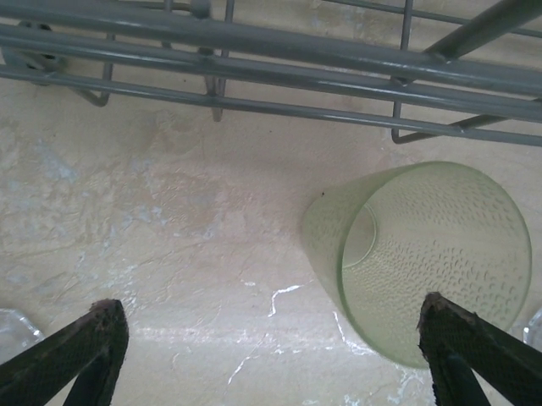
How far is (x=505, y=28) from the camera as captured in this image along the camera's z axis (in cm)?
6.4

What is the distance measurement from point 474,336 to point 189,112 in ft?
0.656

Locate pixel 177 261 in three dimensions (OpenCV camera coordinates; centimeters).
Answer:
(-6.1, 4.1, 22.4)

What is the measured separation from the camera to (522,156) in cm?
25.1

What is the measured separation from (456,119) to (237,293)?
0.670 ft

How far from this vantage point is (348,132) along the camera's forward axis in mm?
235

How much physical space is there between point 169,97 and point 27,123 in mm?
139

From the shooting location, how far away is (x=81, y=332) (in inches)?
3.11

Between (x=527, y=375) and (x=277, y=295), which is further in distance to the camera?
(x=277, y=295)

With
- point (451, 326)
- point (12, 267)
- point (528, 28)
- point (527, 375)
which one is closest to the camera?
point (527, 375)

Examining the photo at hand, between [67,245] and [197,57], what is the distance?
185 millimetres

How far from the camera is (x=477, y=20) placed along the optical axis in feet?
0.220

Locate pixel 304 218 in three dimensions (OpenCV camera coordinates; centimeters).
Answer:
(2.6, 1.2, 23.0)

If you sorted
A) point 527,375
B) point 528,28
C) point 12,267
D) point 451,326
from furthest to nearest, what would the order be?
point 528,28, point 12,267, point 451,326, point 527,375

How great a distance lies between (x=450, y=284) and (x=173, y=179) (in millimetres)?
174

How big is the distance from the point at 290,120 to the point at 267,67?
0.145 metres

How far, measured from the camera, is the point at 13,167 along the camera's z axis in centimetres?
21.1

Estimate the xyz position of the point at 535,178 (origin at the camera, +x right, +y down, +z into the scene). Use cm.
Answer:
(20.7, -1.8, 25.3)

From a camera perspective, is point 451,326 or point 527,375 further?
point 451,326

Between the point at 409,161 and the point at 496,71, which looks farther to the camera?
the point at 409,161

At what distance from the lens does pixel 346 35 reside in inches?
9.11

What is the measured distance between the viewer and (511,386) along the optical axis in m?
0.063

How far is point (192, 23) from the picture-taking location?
6.9cm
